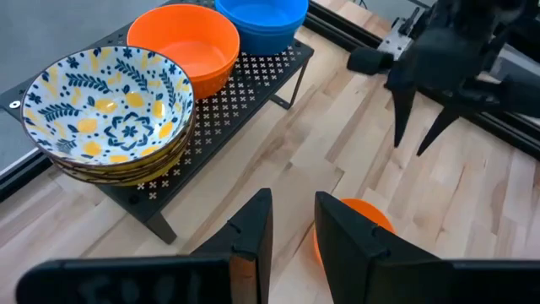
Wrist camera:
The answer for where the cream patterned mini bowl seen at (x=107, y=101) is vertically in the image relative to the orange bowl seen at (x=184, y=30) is down.
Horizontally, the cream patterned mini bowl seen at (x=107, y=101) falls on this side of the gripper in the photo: left
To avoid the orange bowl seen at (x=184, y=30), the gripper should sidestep right.
